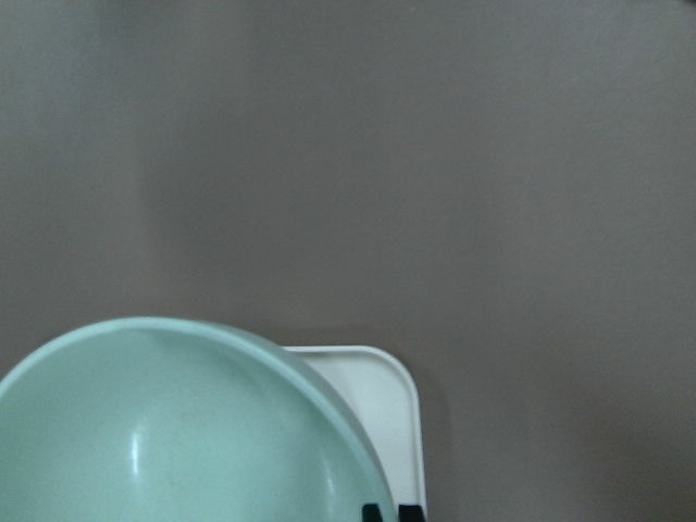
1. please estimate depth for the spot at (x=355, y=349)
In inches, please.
About 12.1 inches.
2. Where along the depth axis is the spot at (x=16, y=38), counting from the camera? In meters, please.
About 0.383 meters.
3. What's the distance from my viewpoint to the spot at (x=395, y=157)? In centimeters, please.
About 30.8 centimeters.
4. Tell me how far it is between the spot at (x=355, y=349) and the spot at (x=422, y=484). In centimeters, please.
About 9.3 centimeters.
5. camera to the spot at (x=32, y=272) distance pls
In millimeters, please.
About 392 millimeters.
